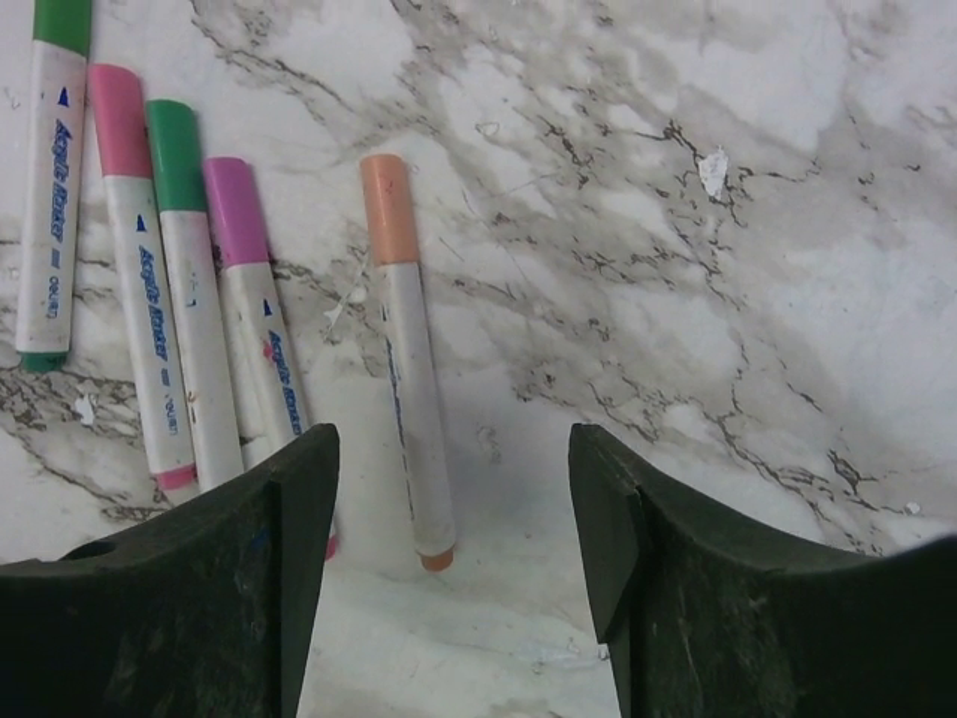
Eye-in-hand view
### Left of the end effector or right of it, where's the magenta cap @ (x=114, y=86)?
left

### Left of the end effector or right of it, where's the teal cap @ (x=171, y=120)?
left

### How much does the wrist need to advance for the fingertips to be even with the magenta cap @ (x=114, y=86)? In millimeters, please. Roughly is fine. Digits only.
84

